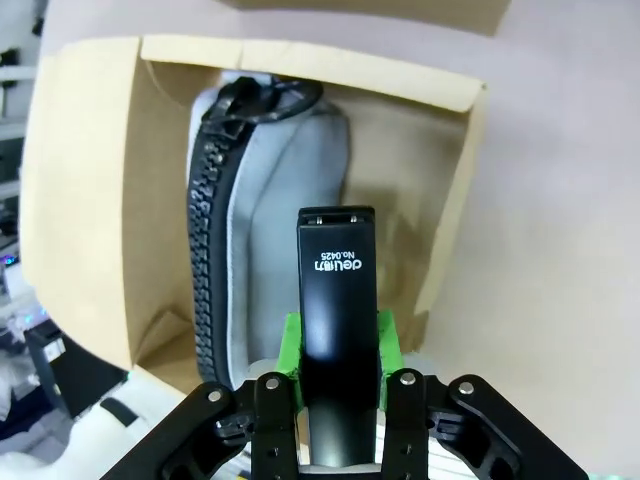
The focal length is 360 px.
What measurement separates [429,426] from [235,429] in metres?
0.057

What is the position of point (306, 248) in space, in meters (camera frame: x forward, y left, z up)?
(0.124, 0.005, 0.000)

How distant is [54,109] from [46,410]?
2803 mm

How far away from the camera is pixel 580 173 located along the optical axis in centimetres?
18.6

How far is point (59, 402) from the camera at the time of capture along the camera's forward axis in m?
1.538

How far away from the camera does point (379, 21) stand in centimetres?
20.0

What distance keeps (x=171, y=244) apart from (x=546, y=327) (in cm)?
28.4

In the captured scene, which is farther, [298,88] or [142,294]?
[142,294]

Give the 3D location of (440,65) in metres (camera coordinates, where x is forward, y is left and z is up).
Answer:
(0.197, -0.074, 0.112)

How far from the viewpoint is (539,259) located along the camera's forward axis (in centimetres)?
21.1

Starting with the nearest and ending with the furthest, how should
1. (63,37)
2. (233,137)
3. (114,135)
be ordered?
(233,137) → (114,135) → (63,37)

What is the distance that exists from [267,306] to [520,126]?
188mm

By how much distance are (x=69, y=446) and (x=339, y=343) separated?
397 mm

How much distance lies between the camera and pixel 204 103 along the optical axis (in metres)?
0.175

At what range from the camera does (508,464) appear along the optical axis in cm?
7.5

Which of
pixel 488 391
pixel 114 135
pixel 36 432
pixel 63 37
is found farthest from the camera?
pixel 36 432

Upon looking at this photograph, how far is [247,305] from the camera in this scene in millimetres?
197

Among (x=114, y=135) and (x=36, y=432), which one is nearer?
(x=114, y=135)

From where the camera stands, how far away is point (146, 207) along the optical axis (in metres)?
0.223

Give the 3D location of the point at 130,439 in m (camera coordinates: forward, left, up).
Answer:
(0.349, 0.226, -0.229)

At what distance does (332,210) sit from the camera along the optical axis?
0.129 metres

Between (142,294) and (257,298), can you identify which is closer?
(257,298)

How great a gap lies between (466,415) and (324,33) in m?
0.231
